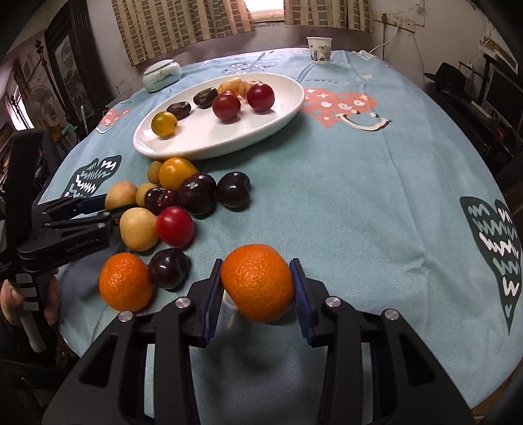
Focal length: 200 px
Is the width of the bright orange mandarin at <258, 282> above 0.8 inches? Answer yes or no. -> Yes.
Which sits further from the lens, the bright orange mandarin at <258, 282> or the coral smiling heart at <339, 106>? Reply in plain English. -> In this photo, of the coral smiling heart at <339, 106> and the bright orange mandarin at <258, 282>, the more distant one is the coral smiling heart.
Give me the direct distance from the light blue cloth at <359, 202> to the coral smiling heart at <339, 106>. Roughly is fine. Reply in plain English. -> The real-world distance between the light blue cloth at <359, 202> and the coral smiling heart at <339, 106> is approximately 7 inches.
